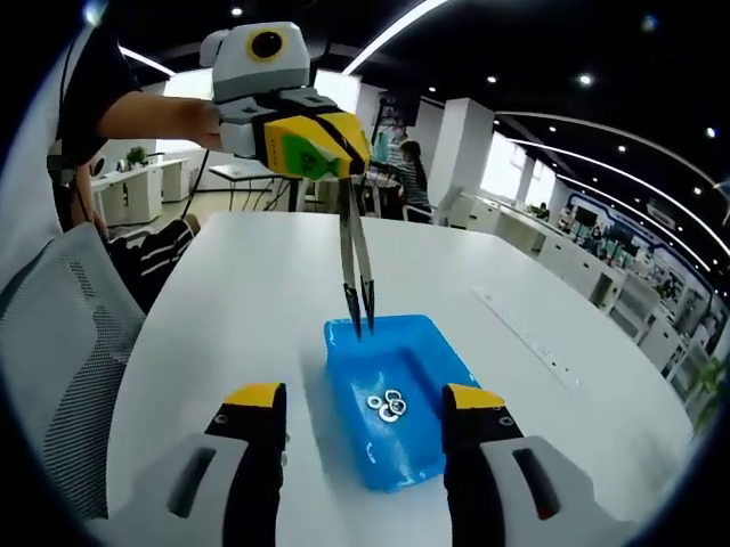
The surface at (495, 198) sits 469.1 centimetres from the camera.
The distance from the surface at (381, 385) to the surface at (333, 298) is 16.4 centimetres.
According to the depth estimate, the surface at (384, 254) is 54.6 centimetres from the camera.
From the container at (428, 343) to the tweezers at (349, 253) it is 18.2 centimetres.
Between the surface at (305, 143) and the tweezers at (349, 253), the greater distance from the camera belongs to the tweezers at (349, 253).
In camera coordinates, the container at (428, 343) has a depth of 25.9 centimetres.
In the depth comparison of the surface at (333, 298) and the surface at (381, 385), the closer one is the surface at (381, 385).
